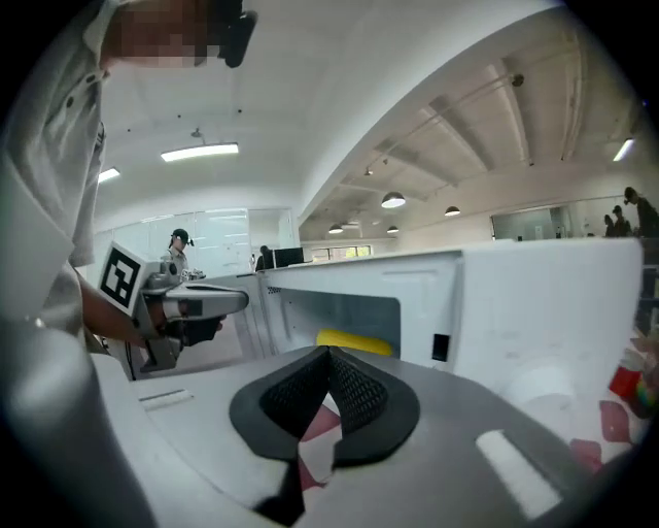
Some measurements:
Which is further off, point (321, 186) or point (193, 233)? Answer: point (193, 233)
From the camera's point of view, is point (275, 224) or point (306, 176) farther away? Answer: point (275, 224)
What's the distance from my viewpoint to point (194, 203), in cm? Number only. Answer: 238
Tell me how far into the scene point (287, 333) sits, measured from the camera. Give it in cm. Number only. Answer: 35
Find the distance between point (250, 212) and the camera. Give it in cm. Number only. Answer: 301
